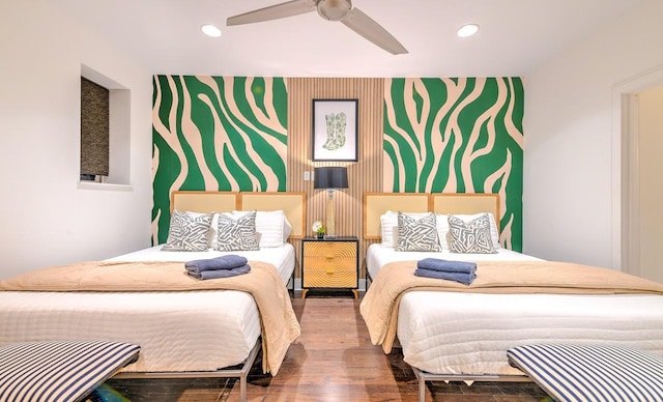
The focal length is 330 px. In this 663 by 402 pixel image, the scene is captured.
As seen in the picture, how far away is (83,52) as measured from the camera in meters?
2.79

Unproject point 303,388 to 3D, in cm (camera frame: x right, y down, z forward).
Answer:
(-17, 111, 193)

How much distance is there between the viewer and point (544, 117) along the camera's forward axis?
3.56m

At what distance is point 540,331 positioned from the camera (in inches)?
61.6

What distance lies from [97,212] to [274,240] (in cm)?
164

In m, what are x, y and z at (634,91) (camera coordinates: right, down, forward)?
(2.35, -0.85, 2.53)

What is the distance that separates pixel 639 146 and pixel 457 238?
166 centimetres

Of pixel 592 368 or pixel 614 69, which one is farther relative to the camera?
pixel 614 69

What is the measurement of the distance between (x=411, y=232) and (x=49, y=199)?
3071mm

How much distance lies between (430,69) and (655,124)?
212 centimetres

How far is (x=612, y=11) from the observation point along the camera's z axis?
8.21ft

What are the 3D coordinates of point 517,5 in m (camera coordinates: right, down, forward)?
(1.38, -1.45, 2.42)

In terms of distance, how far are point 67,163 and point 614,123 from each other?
14.6 ft

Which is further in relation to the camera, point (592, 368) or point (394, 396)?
point (394, 396)

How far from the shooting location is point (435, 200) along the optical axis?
3.92 metres

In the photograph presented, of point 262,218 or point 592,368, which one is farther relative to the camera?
point 262,218

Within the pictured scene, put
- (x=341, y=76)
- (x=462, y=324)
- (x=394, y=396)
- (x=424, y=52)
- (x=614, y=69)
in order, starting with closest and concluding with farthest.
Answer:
1. (x=462, y=324)
2. (x=394, y=396)
3. (x=614, y=69)
4. (x=424, y=52)
5. (x=341, y=76)

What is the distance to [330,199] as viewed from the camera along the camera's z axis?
3838 millimetres

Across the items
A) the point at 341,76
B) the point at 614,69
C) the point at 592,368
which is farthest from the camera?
the point at 341,76

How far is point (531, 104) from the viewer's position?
149 inches

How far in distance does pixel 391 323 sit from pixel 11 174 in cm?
265

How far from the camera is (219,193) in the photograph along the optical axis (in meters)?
3.90

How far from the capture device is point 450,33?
284 cm
